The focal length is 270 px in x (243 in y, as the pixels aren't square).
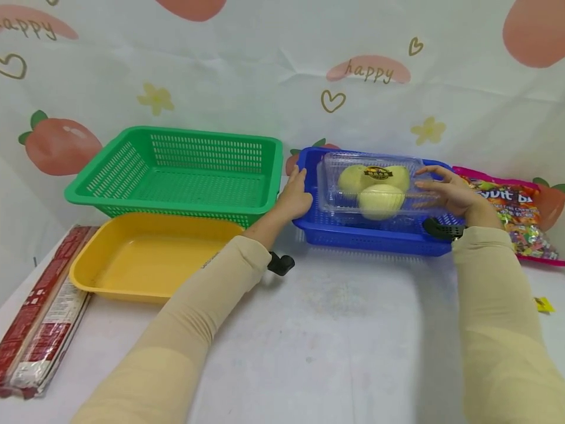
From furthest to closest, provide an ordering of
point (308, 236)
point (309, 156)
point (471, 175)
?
point (471, 175)
point (309, 156)
point (308, 236)

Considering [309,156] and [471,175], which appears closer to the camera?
[309,156]

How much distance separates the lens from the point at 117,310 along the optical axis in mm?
447

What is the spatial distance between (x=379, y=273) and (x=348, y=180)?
0.680 ft

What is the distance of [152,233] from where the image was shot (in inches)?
20.94

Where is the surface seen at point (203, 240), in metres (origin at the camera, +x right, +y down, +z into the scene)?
(-0.152, 0.060, 0.543)

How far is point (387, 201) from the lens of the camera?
503 millimetres

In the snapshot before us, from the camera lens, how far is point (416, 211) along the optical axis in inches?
19.56

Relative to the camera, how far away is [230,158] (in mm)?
677

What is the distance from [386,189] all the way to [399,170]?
0.207 ft

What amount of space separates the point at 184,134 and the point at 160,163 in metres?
0.110

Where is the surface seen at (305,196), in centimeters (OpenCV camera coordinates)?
(3.9, -2.9, 46.5)

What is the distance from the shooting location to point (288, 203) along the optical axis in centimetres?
43.6

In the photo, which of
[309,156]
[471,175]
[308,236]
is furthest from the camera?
[471,175]

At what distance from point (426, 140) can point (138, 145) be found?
654mm

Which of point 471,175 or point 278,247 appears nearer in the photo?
point 278,247

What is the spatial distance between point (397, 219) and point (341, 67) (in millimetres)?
336

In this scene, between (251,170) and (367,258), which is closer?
(367,258)

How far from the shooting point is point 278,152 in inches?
23.49

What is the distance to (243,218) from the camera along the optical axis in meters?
0.517

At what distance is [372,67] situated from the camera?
50.0 centimetres

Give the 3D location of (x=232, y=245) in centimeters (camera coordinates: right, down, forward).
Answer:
(-6.8, 5.0, 38.2)

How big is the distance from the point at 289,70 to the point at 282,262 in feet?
1.265
